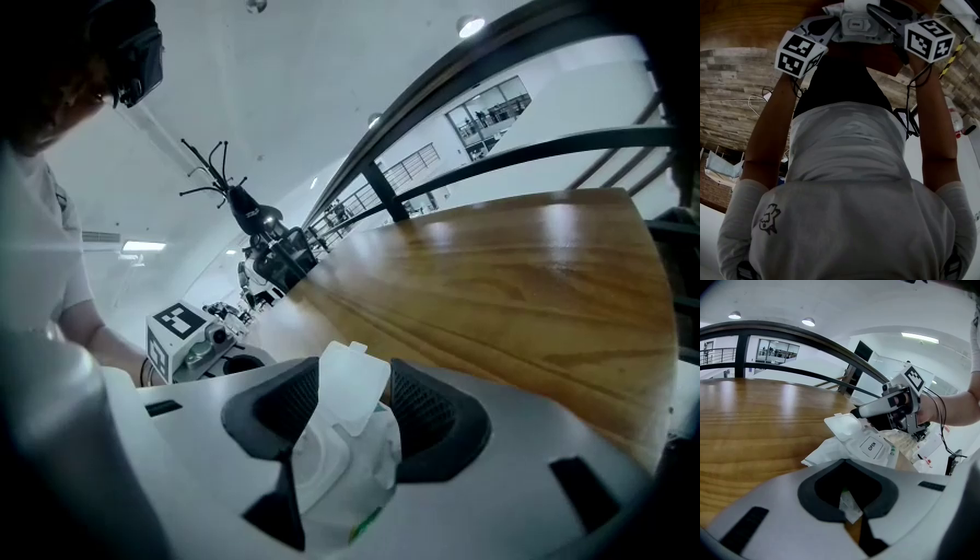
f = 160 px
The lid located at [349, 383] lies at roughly seventeen centimetres from the camera.
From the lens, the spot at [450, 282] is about nineteen centimetres away.
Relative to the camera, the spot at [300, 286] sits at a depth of seventy-four centimetres.
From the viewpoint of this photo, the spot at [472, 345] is twelve centimetres away.
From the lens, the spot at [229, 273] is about four hundred forty-eight centimetres away.
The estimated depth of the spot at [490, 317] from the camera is thirteen centimetres.
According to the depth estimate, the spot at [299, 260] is one hundred thirty-four centimetres from the camera.
